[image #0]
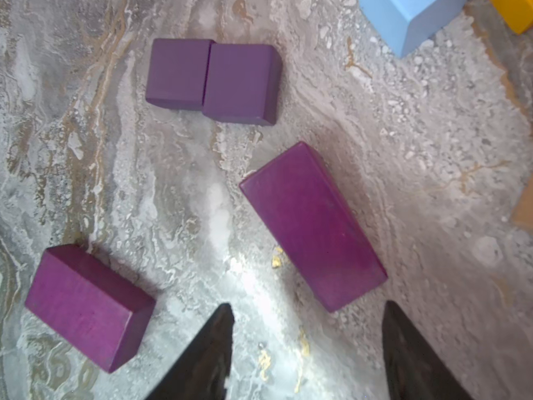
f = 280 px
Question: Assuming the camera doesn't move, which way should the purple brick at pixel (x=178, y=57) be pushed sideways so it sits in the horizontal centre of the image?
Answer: right

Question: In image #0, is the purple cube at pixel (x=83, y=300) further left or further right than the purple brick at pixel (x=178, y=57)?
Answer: left

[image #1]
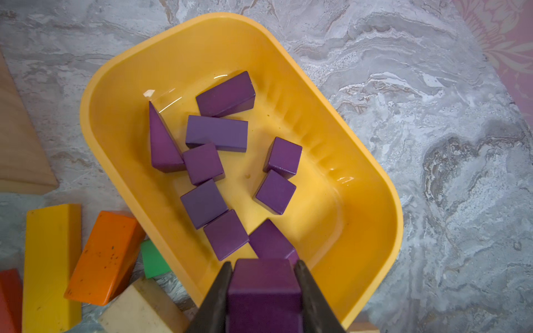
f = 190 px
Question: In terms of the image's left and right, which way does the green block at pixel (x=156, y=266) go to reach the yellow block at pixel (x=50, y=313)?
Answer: left

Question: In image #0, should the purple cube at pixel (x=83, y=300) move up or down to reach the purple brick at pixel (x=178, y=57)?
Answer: up

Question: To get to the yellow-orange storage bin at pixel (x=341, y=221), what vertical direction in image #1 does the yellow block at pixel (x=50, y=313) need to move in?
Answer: up

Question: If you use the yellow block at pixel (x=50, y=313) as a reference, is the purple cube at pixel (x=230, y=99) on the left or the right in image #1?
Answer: right

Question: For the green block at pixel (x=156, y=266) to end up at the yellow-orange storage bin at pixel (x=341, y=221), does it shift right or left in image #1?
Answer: right

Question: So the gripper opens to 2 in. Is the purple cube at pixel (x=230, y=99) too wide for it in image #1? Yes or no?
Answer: no

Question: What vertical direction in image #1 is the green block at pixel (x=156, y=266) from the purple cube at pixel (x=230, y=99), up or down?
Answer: down

